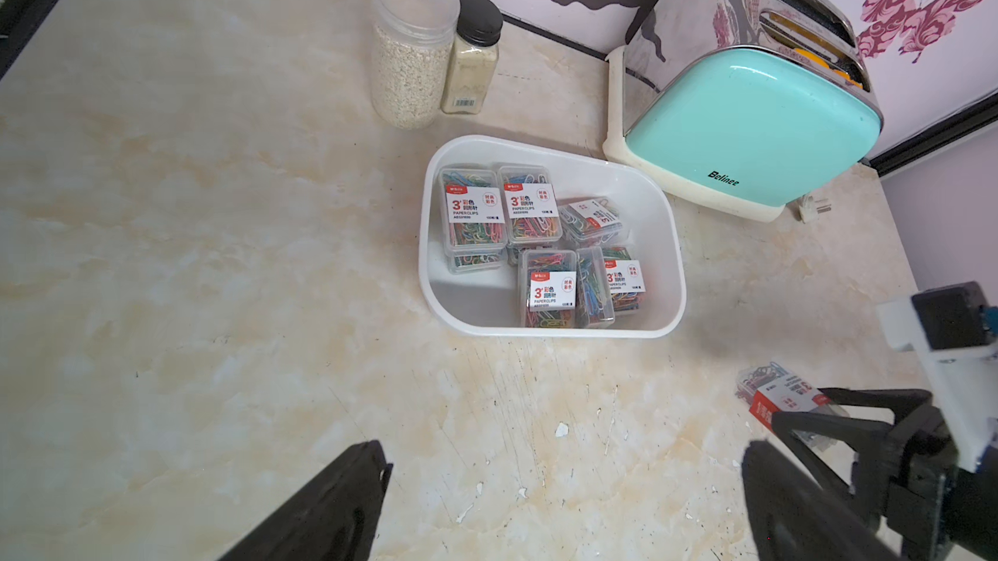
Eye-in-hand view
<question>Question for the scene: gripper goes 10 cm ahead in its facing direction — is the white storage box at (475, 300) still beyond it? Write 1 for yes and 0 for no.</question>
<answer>1</answer>
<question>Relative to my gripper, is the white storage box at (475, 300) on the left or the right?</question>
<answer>left</answer>
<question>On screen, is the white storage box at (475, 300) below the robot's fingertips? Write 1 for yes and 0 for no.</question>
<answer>0</answer>
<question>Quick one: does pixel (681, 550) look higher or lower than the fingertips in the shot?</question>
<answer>lower</answer>
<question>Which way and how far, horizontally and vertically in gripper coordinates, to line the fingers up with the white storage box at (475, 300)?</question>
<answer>left by 7.1 cm, down by 11.2 cm</answer>
